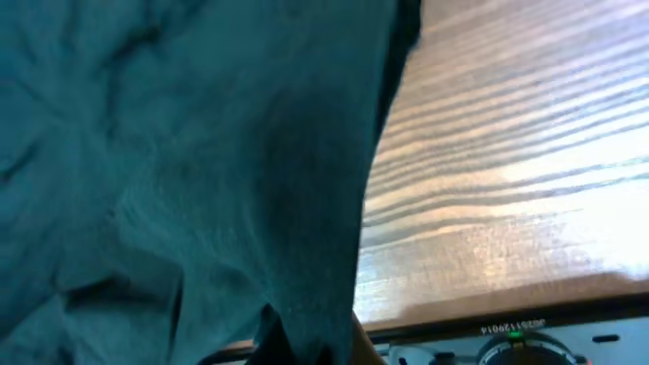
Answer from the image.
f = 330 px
i need the depth for pixel (453, 225)
A. 15.0 centimeters
B. 5.1 centimeters
C. 8.7 centimeters
D. 25.7 centimeters
D
If I drew a straight line from pixel (624, 188) to pixel (79, 165), how long would it be?
A. 44.8 centimeters
B. 25.0 centimeters
A
What is the distance between the camera and pixel (597, 245)?
A. 47.8 centimeters
B. 197.1 centimeters
C. 97.1 centimeters
D. 23.5 centimeters
D
am i right that pixel (47, 76) is further from camera than pixel (624, 188)
A. No
B. Yes
B
Please compare pixel (79, 165) and pixel (217, 116) and say which is nearer to the camera.
A. pixel (79, 165)
B. pixel (217, 116)
B
Please estimate how far pixel (597, 245) lies from pixel (453, 225).
A. 18.8 centimeters
B. 35.6 centimeters
C. 9.9 centimeters
C
